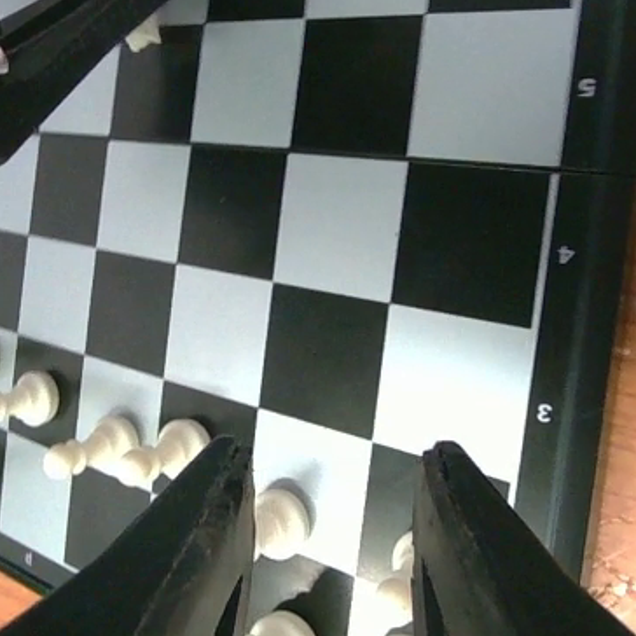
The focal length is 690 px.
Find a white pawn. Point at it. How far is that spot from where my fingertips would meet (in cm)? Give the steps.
Where the fingertips would meet: pixel (341, 467), depth ≈ 9.6 cm
White pawn: pixel (282, 519), depth ≈ 15.8 cm
Forward = object depth − fingertip depth = 15.8 − 9.6 = 6.2 cm
Right of the fingertips ≈ -1.3 cm
Down from the fingertips ≈ 3.3 cm
Distance = √(forward² + right² + down²) = √(6.2² + (-1.3)² + 3.3²) = 7.1 cm
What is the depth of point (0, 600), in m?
0.242
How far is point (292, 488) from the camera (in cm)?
16.4
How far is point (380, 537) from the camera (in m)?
0.152
